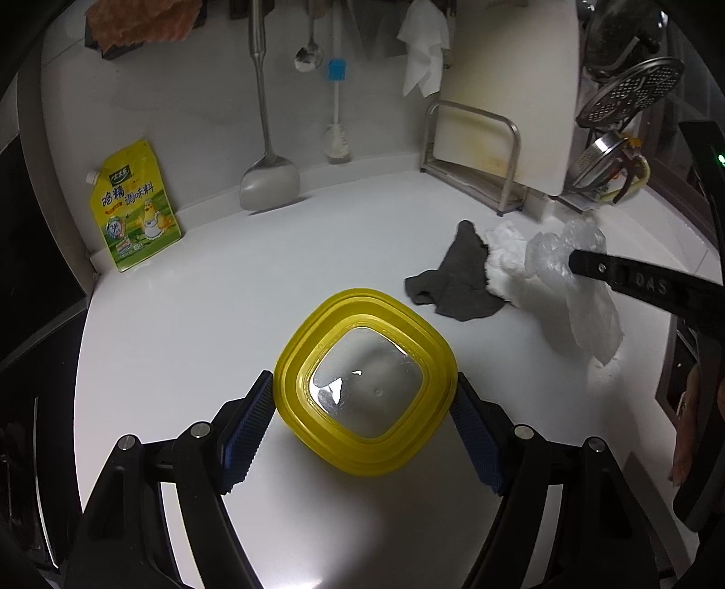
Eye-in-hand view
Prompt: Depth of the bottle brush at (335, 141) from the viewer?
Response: 0.414 meters, roughly.

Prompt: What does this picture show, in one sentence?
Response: A black two-jawed gripper holds a yellow-rimmed container or lid over a white kitchen counter with utensils hanging along the wall.

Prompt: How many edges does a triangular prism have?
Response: Nine edges

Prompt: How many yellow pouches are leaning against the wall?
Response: There is one yellow pouch leaning against the wall.

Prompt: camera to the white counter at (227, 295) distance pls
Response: Roughly 0.280 meters from the viewpoint.

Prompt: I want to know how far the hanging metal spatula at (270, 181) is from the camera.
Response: 0.352 meters, roughly.

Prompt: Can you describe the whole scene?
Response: This is a kitchen with a white counter, seen through a wide-angle camera above a black gripper. Metal utensils hang along the wall, a pouch leans at the left, and a cutting board stands in a metal rack toward the right. A dark cloth and crumpled white and clear plastic-like items lie on the right side of the counter.

